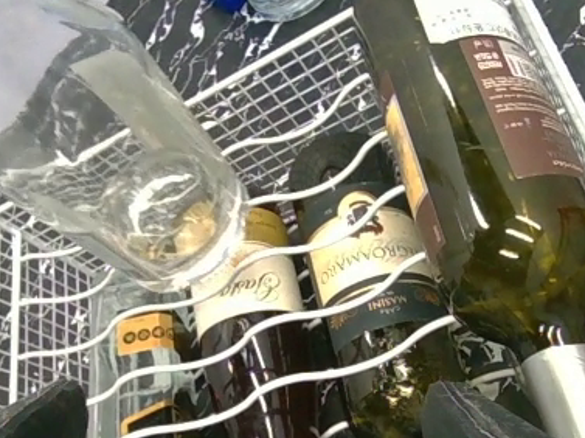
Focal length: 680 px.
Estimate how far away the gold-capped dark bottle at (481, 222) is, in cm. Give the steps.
True size ≈ 6.6 cm
Endpoints: (425, 245), (583, 183)
Size in the image = √((583 - 425)² + (245 - 183)²) = 170 px
Depth = focal length · true size / size in the image = 680 · 6.6 / 170 = 26.4 cm
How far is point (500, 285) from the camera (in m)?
0.27
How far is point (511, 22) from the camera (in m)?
0.31
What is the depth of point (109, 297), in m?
0.50
